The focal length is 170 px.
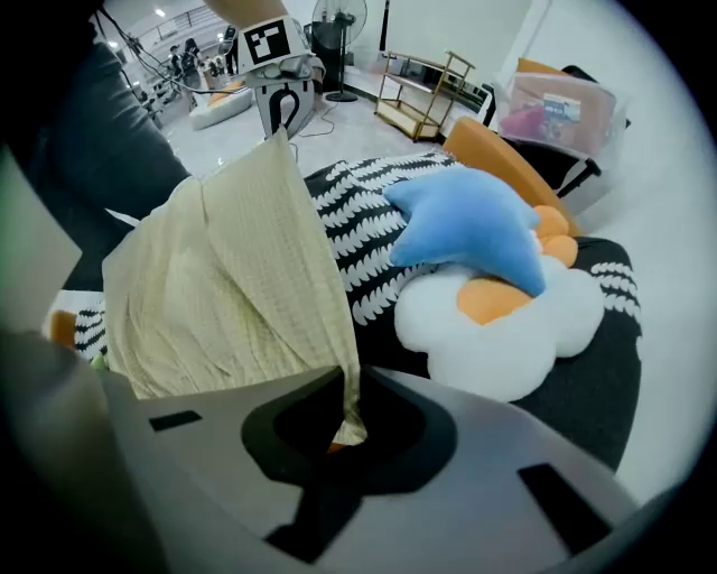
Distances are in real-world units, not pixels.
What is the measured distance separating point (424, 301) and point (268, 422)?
0.888 ft

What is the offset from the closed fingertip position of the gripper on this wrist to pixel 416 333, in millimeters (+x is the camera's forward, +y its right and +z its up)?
(144, 96, -24)

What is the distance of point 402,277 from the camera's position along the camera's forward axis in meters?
0.328

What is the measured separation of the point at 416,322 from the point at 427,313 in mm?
24

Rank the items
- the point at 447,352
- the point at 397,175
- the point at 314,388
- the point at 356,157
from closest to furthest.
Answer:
1. the point at 314,388
2. the point at 447,352
3. the point at 397,175
4. the point at 356,157

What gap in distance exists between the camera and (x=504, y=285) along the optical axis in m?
0.232

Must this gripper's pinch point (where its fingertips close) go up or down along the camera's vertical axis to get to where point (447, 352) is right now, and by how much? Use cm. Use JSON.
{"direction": "down", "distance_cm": 4.1}

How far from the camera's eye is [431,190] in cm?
28.4

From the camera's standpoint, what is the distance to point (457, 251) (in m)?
0.267

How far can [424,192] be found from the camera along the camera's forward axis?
0.297 metres

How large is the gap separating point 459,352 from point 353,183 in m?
0.397

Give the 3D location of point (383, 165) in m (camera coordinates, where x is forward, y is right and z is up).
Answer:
(0.453, 0.075, 0.365)

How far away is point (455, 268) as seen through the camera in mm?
308

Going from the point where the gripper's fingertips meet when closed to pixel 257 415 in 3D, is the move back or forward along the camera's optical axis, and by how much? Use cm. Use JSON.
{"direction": "back", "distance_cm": 6.0}

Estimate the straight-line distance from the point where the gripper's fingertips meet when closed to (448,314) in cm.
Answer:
20.5

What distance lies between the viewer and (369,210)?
362mm

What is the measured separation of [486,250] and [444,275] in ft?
0.293

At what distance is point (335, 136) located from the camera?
3.607 feet

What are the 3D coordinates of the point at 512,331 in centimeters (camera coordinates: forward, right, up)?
(17.1, 19.9, -6.1)

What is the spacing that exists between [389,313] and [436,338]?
9.6cm

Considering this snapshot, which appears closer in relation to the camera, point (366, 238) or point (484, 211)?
point (484, 211)

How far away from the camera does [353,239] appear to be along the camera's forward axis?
342 mm

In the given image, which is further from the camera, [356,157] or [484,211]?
[356,157]

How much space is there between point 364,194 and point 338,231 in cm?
11.7

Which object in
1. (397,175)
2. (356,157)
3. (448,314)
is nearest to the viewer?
(448,314)

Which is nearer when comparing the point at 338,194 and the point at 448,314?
the point at 448,314

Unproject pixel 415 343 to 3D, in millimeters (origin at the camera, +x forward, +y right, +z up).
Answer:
(249, 87, -93)
